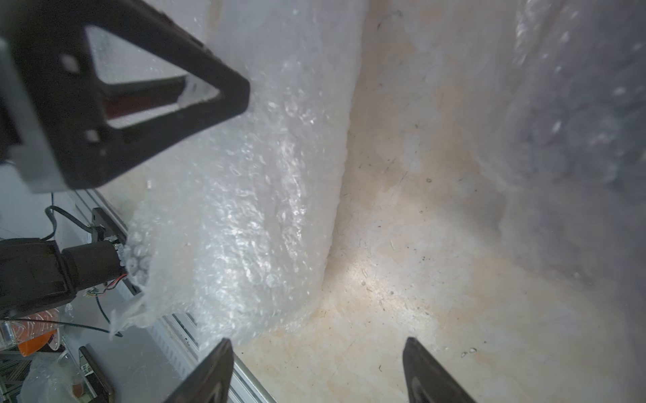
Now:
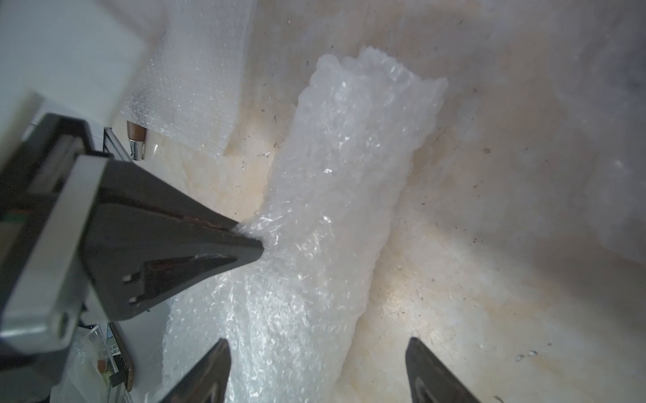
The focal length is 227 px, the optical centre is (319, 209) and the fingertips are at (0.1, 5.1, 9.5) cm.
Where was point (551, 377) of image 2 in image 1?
[487, 368]
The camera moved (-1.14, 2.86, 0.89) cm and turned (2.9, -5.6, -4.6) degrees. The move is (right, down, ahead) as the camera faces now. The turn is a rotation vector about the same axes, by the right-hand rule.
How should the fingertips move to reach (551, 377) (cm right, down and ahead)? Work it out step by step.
Same point in image 1: (487, 368)
Lens distortion: small
With the camera's turn undone = (487, 368) rotated by (-2.9, 5.6, 4.6) degrees = (516, 416)
Disparity in y = 416 - 377 = 39 px
Pixels from centre = 416 - 209 = 207 px
Depth = (focal length × move down - pixels from centre × move ahead) / disparity = (227 × 2.86 - 207 × 0.89) / 39 = (649.22 - 184.23) / 39 = 464.99 / 39 = 11.9 cm
Right of the camera ≈ 12.2 cm
Down from the camera ≈ 8.3 cm
Offset = (right, down, depth) - fingertips = (12.2, 8.3, 11.9) - (0.1, 5.1, 9.5) = (12.1, 3.2, 2.4) cm
Between the fingers? no
